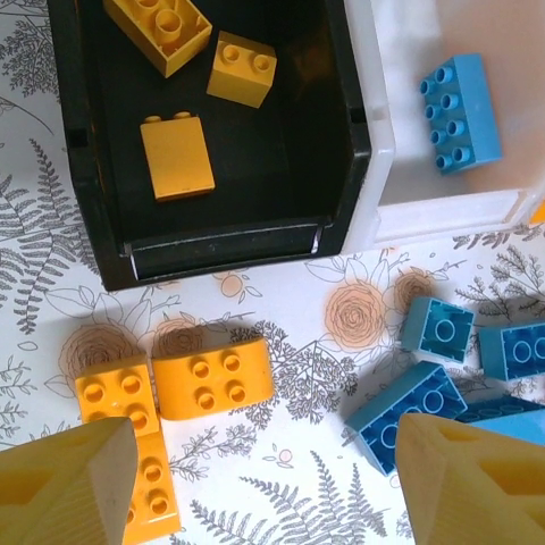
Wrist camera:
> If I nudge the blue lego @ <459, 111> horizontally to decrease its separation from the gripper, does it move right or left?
Left.
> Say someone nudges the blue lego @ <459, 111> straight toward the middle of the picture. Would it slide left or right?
Left.
